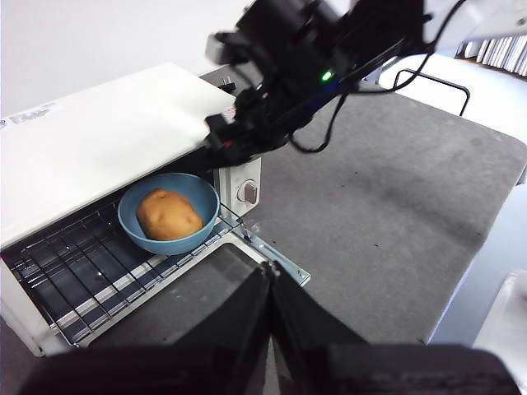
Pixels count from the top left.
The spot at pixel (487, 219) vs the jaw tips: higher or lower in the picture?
higher

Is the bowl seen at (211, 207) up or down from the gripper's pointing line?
down

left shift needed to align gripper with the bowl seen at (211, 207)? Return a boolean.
true

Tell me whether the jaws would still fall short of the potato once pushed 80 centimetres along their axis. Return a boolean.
false

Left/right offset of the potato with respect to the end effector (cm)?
left by 12.4 centimetres

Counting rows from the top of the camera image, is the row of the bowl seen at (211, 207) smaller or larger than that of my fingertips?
smaller

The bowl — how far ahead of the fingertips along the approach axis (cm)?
36.5 centimetres

